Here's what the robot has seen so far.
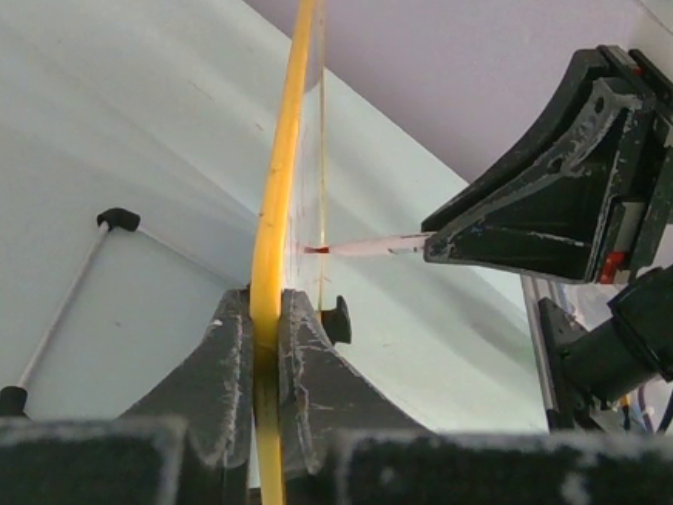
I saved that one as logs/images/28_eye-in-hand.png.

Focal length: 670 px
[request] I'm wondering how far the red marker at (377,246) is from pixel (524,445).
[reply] 12.6 inches
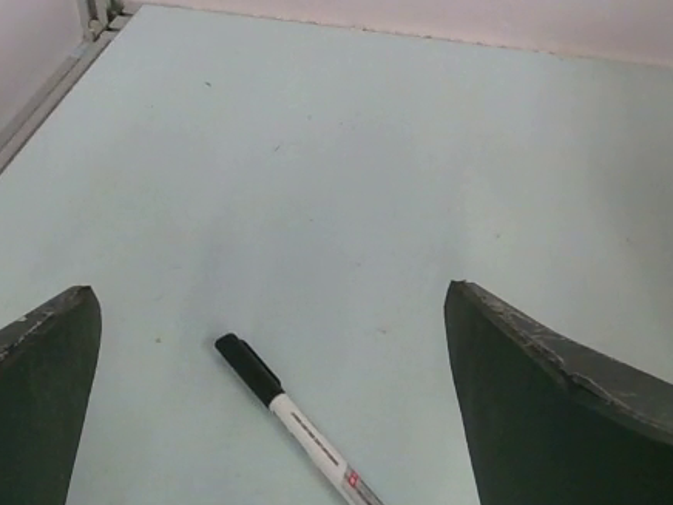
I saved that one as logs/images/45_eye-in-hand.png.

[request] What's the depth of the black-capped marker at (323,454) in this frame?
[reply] 11.3 inches
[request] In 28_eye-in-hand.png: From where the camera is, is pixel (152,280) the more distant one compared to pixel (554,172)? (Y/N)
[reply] Y
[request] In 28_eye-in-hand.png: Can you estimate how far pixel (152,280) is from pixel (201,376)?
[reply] 11.2 inches
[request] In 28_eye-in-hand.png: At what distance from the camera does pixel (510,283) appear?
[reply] 28.0 inches
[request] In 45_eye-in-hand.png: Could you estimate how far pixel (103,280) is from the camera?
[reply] 14.0 inches
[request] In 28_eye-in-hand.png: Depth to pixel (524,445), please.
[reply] 1.4 inches
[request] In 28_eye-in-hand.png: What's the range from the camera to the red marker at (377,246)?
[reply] 13.9 inches
